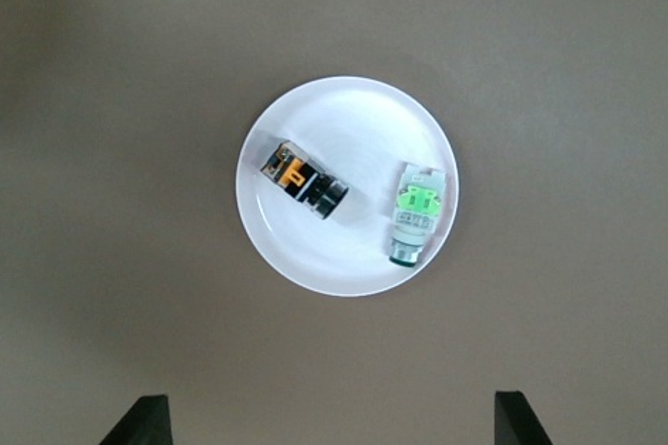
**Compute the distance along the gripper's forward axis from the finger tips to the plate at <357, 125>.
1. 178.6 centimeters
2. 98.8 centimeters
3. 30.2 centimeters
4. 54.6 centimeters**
3. 30.2 centimeters

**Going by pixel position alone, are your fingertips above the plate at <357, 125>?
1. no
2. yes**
1. no

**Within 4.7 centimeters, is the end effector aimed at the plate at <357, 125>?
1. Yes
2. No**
2. No

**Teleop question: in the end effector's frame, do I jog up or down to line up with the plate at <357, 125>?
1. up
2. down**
1. up

